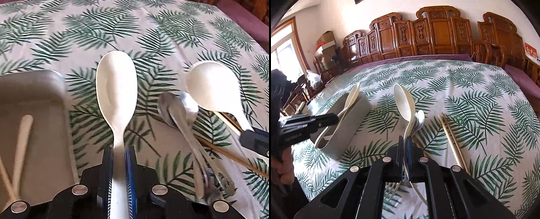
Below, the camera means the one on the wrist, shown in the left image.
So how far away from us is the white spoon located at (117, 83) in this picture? Roughly 15.7 cm from the viewpoint.
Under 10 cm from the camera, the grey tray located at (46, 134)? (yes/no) No
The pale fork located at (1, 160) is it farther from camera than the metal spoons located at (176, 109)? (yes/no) No
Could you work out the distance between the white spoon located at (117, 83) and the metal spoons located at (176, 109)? 12.8 cm
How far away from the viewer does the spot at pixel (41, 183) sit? 18.3 cm or so.
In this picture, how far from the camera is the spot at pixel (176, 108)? About 26.3 cm.
